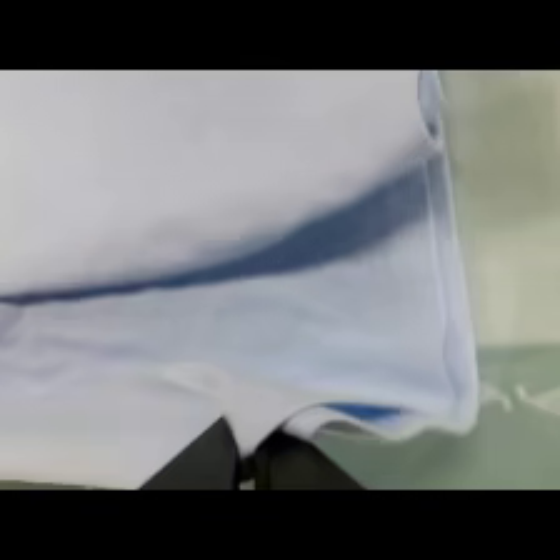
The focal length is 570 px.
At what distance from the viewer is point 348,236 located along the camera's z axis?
244 mm

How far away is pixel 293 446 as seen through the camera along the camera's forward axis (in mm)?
158

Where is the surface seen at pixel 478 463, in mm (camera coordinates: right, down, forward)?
(98, 64, 240)

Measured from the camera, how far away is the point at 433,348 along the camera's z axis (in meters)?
0.240

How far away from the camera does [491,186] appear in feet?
0.688

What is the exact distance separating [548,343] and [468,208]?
0.058 metres

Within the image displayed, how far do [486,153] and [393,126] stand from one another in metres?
0.036

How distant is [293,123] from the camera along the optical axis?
242 mm

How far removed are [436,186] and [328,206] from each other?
0.145ft

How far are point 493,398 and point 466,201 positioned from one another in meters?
0.079

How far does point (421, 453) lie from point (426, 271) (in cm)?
8.2

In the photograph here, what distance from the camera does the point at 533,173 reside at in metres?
0.201

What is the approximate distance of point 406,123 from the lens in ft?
0.719

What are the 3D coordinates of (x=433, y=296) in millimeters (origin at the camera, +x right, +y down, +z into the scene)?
(78, -6, 234)

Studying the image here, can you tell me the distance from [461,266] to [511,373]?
0.046 m

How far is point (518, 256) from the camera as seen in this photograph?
0.211m

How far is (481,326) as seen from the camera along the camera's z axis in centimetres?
22.5

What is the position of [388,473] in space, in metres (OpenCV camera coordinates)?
(0.067, 0.075, 0.265)
